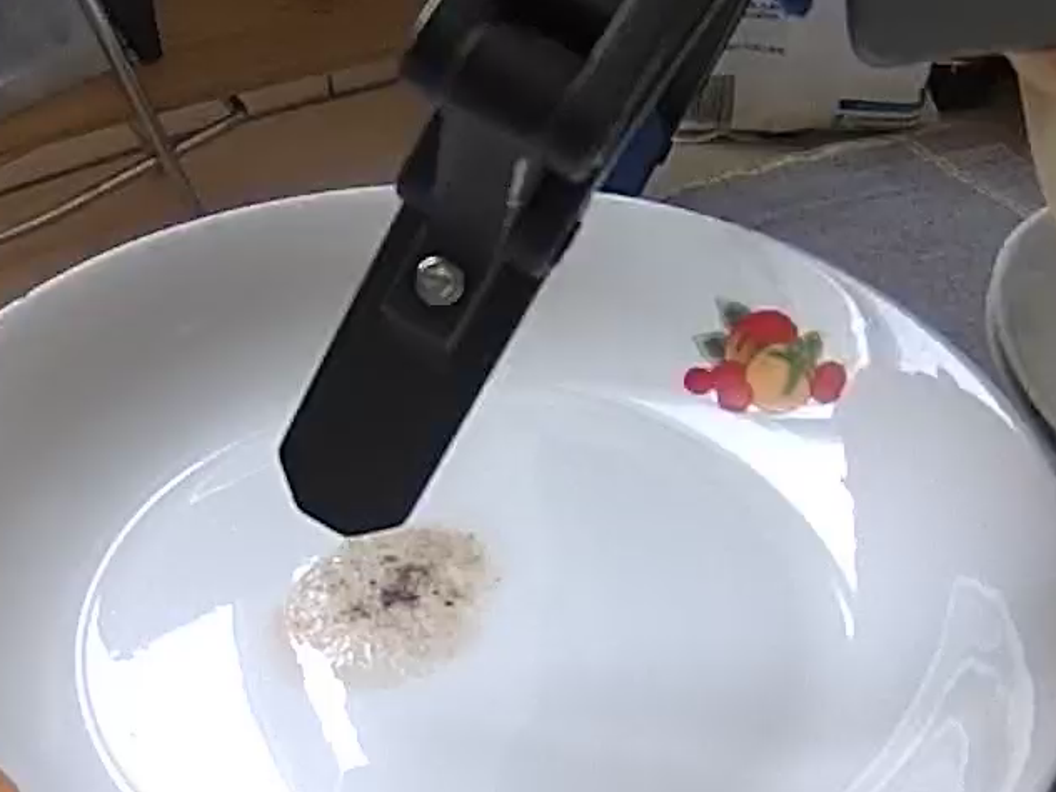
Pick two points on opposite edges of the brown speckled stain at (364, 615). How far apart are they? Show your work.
Real size ≈ 3.2 cm
Edge pixels: (286, 639), (491, 577)
Size in pixels = √((491 - 286)² + (639 - 577)²) = 214 px
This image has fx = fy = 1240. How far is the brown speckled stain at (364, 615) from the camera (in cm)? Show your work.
Distance from the camera = focal length · real size / size in pixels = 1240 · 3.2 / 214 = 18.5 cm
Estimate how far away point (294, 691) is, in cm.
17.2
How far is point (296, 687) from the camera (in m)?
0.172
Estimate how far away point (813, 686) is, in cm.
16.4
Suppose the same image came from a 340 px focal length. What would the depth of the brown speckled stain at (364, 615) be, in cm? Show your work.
Distance from the camera = focal length · real size / size in pixels = 340 · 3.2 / 214 = 5.1 cm
